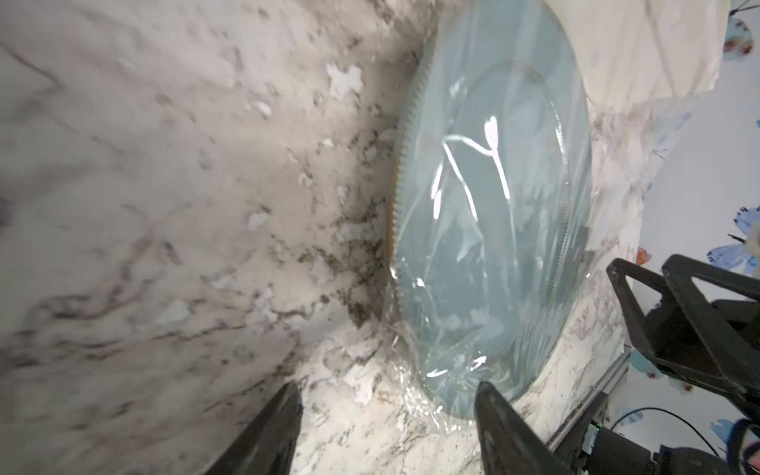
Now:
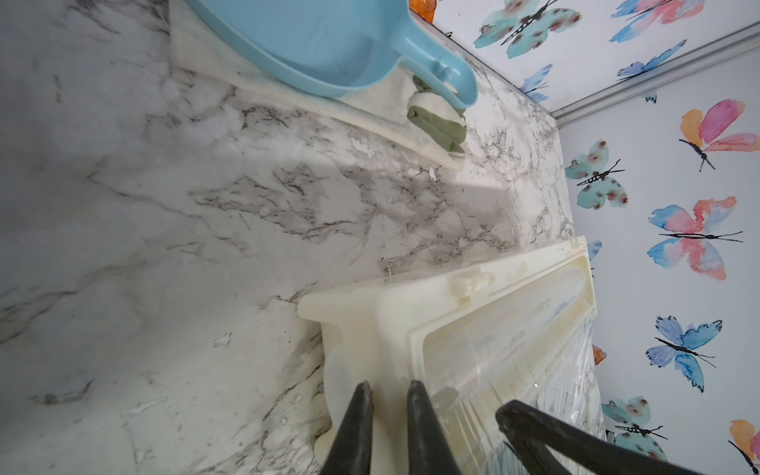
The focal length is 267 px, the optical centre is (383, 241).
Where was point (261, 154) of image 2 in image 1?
out of view
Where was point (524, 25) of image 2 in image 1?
out of view
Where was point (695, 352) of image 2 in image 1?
out of view
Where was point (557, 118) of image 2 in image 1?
out of view
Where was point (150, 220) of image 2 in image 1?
out of view
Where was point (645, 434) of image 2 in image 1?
hidden
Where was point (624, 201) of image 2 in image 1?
[741, 46]
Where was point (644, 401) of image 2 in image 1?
hidden
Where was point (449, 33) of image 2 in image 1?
out of view
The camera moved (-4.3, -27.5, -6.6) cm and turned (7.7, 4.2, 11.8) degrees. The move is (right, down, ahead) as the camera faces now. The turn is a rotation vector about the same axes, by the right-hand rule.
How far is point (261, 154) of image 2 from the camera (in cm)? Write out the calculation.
Same point in image 1: out of view, so can't triangulate
Estimated depth: about 14.7 cm
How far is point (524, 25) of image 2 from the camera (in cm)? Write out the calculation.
Same point in image 1: out of view, so can't triangulate
Estimated depth: about 35.1 cm
